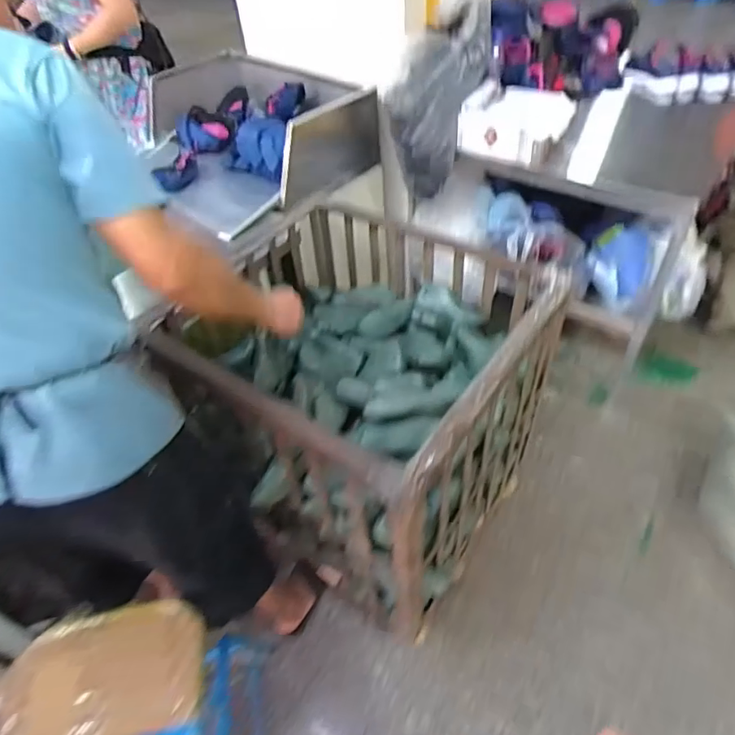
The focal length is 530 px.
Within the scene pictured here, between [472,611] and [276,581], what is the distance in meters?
0.53

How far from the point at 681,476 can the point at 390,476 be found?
1.23m

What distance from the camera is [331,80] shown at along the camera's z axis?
1685 mm

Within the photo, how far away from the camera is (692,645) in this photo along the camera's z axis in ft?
4.20

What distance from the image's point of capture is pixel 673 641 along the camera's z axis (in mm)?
1293

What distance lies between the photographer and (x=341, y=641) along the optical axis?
1411mm

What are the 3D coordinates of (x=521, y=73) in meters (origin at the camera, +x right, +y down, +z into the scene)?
(0.468, -0.894, 1.625)

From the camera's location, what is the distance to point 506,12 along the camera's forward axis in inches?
63.21

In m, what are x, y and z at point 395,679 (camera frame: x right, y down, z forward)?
(0.070, 0.775, 1.328)

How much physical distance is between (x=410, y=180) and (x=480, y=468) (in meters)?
0.99

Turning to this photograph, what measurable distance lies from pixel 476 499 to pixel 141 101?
68.34 inches

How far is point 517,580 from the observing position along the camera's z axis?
1434mm

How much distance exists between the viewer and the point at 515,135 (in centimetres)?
147.1

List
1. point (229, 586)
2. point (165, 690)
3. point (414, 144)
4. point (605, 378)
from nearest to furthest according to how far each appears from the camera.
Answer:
1. point (165, 690)
2. point (229, 586)
3. point (414, 144)
4. point (605, 378)

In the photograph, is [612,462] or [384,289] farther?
[612,462]

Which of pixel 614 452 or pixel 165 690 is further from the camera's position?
pixel 614 452

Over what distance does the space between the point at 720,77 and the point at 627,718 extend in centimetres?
191.4

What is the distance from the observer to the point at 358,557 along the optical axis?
1.12m

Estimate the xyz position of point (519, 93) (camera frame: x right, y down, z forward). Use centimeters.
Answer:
(44.9, -80.7, 157.2)

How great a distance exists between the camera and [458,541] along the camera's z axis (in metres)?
1.19

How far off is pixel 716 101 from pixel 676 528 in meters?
1.40

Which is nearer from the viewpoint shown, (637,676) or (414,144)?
(637,676)

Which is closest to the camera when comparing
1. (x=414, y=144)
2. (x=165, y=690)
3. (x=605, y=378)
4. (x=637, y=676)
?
(x=165, y=690)
